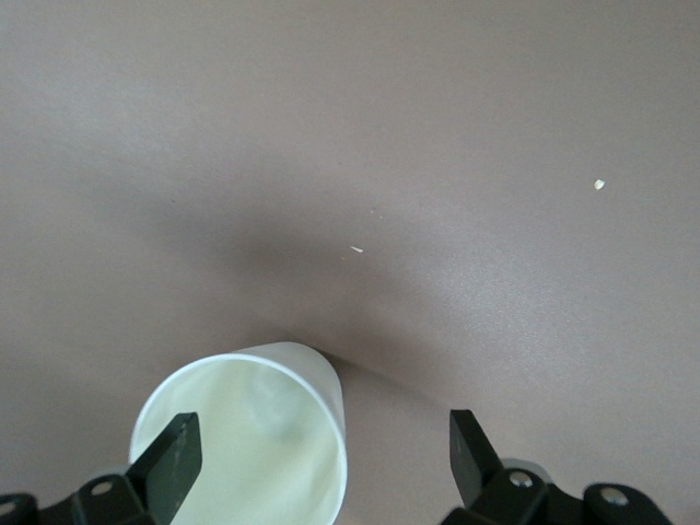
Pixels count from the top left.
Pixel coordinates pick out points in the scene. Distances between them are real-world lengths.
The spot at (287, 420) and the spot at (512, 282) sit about 14 centimeters from each other.
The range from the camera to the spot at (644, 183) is 21 centimeters.
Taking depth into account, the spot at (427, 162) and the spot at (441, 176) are 1 centimeter apart.
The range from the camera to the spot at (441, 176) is 22 centimeters.
